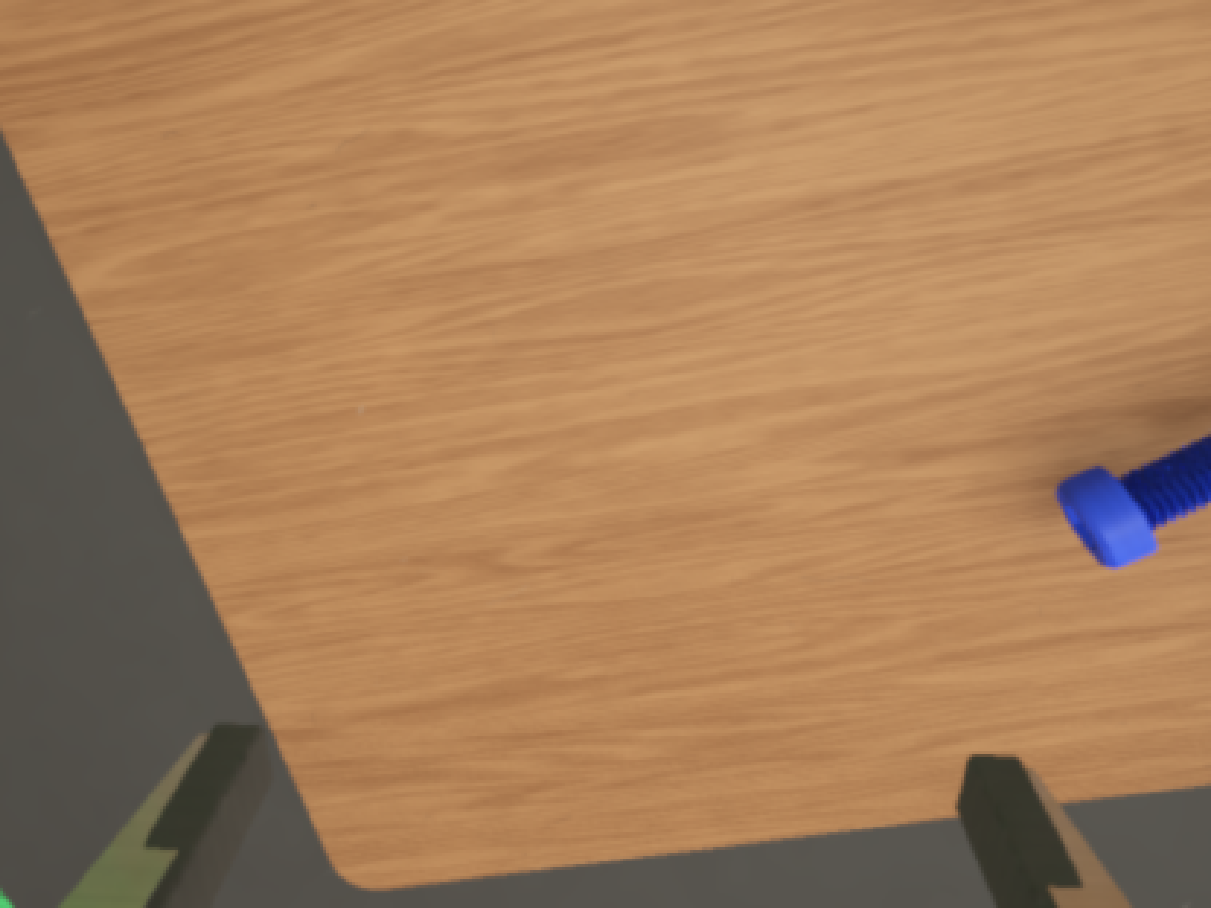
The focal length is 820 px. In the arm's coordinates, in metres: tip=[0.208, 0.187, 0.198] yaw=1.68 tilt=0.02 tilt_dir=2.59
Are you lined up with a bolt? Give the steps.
Bolt: pixel (1206, 470)
Going straight down, the gripper lands at: (620, 429)
Error right in the picture ≈ 0.146 m
Error up in the picture ≈ 0.001 m
Picture right, in the arm's axes = (cos(yaw), sin(yaw)) = (cos(1.68), sin(1.68)) = (-0.109, 0.994)
Picture up, in the arm's axes = (-sin(yaw), cos(yaw)) = (-0.994, -0.109)
Move = error right * picture right + error up * picture up = 0.146 * (-0.109, 0.994) + 0.001 * (-0.994, -0.109) = (-0.017, 0.145) m
Target = tip + move = (0.208, 0.187) + (-0.017, 0.145) = (0.191, 0.332) m
Length of the move = sqrt((-0.017)^2 + 0.145^2) = 0.146 m
Lined up (within 0.02 m)? 0.146 >= 0.02, so no
